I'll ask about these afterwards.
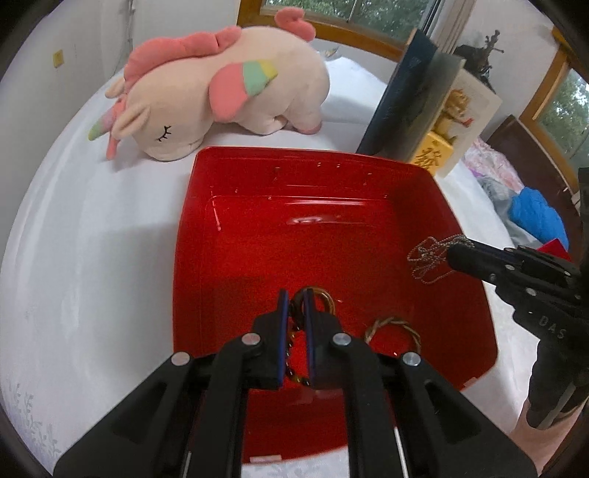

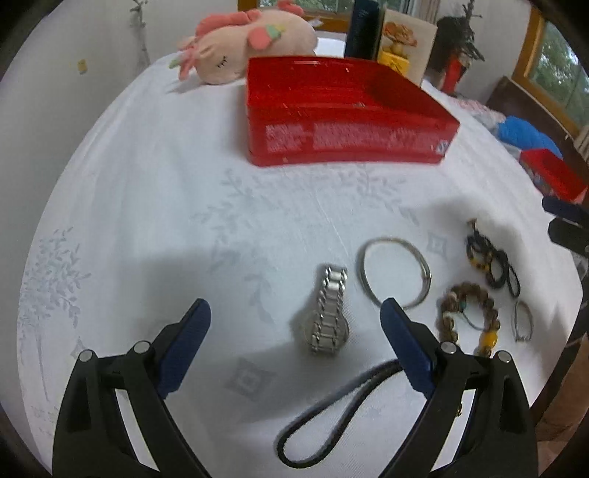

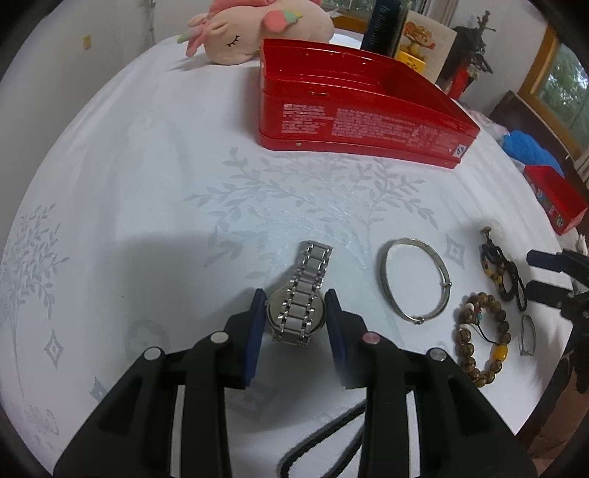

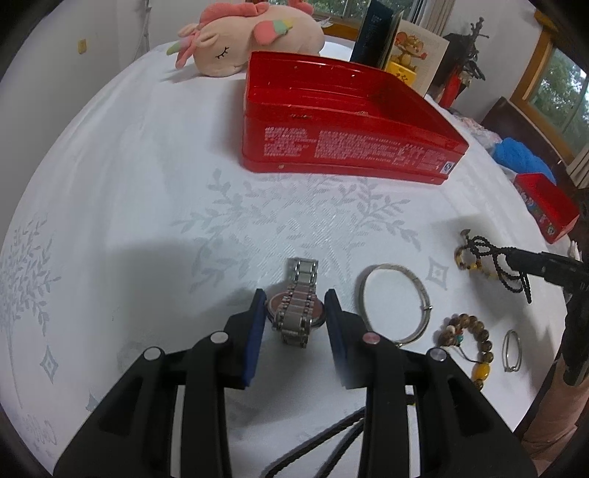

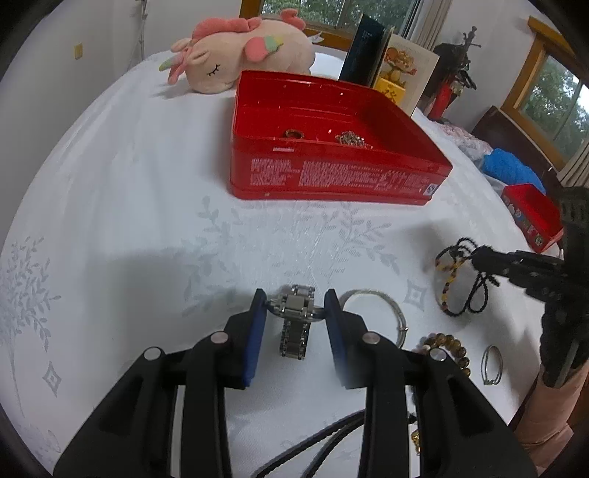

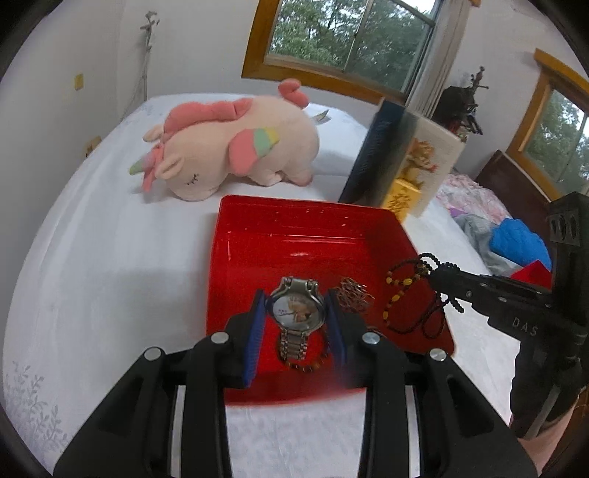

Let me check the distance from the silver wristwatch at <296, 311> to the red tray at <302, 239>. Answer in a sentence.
Taking depth into account, the silver wristwatch at <296, 311> and the red tray at <302, 239> are 8.9 inches apart.
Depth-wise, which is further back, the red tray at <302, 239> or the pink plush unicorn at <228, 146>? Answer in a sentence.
Of the red tray at <302, 239> and the pink plush unicorn at <228, 146>, the more remote from the camera is the red tray.
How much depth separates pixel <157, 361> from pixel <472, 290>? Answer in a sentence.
Relative to the camera, pixel <472, 290> is deeper than pixel <157, 361> by 2.5 inches.
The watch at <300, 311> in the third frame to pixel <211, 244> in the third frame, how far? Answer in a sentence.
Going straight from the watch at <300, 311> in the third frame to pixel <211, 244> in the third frame covers 2.9 inches.
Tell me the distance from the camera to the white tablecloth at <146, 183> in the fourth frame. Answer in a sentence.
Looking through the camera, the white tablecloth at <146, 183> in the fourth frame is about 6.8 inches away.
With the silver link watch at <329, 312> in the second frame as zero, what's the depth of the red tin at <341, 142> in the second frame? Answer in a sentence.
Relative to the silver link watch at <329, 312> in the second frame, the red tin at <341, 142> in the second frame is further back by 2.7 inches.
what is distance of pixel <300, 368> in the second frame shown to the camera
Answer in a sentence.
Measured from the camera, pixel <300, 368> in the second frame shown is 5.0 inches away.
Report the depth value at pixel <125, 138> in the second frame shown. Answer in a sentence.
The distance between the lens and pixel <125, 138> in the second frame shown is 10.5 inches.
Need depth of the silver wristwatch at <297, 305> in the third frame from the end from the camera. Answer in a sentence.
The camera is separated from the silver wristwatch at <297, 305> in the third frame from the end by 4.4 inches.
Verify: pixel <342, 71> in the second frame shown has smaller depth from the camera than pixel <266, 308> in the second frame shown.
no
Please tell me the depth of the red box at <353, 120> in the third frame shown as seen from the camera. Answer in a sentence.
The camera sees the red box at <353, 120> in the third frame shown at a depth of 6.7 inches.
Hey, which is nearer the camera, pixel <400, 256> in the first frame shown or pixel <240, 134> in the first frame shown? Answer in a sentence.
Pixel <400, 256> in the first frame shown and pixel <240, 134> in the first frame shown differ in depth, and the closer of them is pixel <400, 256> in the first frame shown.
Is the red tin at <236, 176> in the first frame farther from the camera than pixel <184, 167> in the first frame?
no
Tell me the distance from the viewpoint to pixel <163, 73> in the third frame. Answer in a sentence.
The depth of pixel <163, 73> in the third frame is 11.7 inches.
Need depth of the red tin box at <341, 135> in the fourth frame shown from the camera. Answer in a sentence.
The distance between the lens and the red tin box at <341, 135> in the fourth frame shown is 6.7 inches.
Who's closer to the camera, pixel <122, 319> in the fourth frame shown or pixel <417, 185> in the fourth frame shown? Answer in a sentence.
Comparing pixel <122, 319> in the fourth frame shown with pixel <417, 185> in the fourth frame shown, the nearer to the camera is pixel <122, 319> in the fourth frame shown.
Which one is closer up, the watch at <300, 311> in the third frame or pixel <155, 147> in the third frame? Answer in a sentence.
Comparing the watch at <300, 311> in the third frame with pixel <155, 147> in the third frame, the nearer to the camera is the watch at <300, 311> in the third frame.
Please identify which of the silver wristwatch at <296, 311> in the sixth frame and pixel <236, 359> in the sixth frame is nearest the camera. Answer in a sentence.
When the silver wristwatch at <296, 311> in the sixth frame and pixel <236, 359> in the sixth frame are compared by distance to the camera, the closer is pixel <236, 359> in the sixth frame.
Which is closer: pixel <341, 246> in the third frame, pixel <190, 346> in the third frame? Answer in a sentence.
Between pixel <341, 246> in the third frame and pixel <190, 346> in the third frame, the lens is nearest to pixel <190, 346> in the third frame.
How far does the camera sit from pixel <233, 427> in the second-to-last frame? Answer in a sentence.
Pixel <233, 427> in the second-to-last frame lies at roughly 4.1 inches from the camera.
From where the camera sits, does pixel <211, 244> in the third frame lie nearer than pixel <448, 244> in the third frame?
yes
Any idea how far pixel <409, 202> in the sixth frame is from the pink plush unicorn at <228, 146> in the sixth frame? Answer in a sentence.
The vector from pixel <409, 202> in the sixth frame to the pink plush unicorn at <228, 146> in the sixth frame has a length of 13.0 inches.
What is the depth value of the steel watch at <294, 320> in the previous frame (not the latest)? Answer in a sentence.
The steel watch at <294, 320> in the previous frame (not the latest) has a depth from the camera of 4.3 inches.
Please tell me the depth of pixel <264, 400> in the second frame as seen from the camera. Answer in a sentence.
The estimated depth of pixel <264, 400> in the second frame from the camera is 4.6 inches.
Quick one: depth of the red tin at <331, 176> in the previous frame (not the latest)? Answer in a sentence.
The red tin at <331, 176> in the previous frame (not the latest) appears at a camera distance of 7.9 inches.
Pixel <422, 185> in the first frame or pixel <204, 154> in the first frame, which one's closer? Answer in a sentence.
Comparing pixel <204, 154> in the first frame and pixel <422, 185> in the first frame, the smaller distance from the camera belongs to pixel <204, 154> in the first frame.
